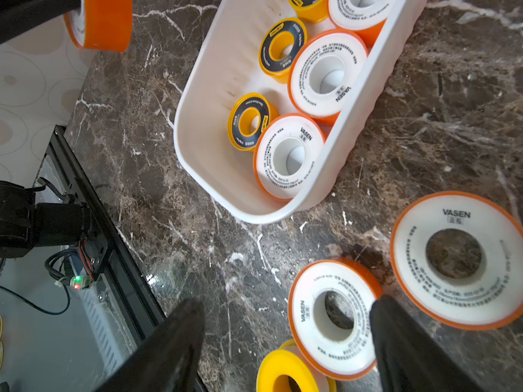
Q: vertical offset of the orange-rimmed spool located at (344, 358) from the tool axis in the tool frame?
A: Down: 9.8 cm.
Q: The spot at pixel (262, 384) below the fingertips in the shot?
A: Yes.
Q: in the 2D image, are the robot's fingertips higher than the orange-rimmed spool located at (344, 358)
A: Yes.
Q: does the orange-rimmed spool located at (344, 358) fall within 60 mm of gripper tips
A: No.
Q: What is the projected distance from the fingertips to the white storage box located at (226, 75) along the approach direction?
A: Approximately 20.9 cm.
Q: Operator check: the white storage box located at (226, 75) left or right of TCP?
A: Left.
